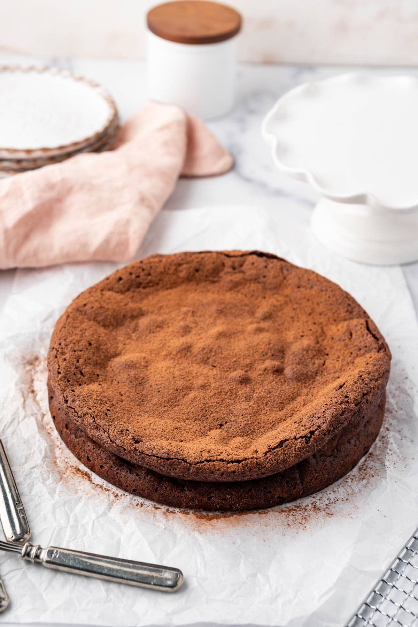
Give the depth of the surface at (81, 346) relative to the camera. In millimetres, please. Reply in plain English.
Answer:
The camera is 699 mm from the surface at (81, 346).
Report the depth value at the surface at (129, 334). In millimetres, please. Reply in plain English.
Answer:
It's 720 mm away.
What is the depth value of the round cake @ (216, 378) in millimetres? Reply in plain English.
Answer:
Roughly 686 mm from the viewpoint.
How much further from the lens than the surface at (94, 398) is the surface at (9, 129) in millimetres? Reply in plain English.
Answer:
About 248 mm further away.
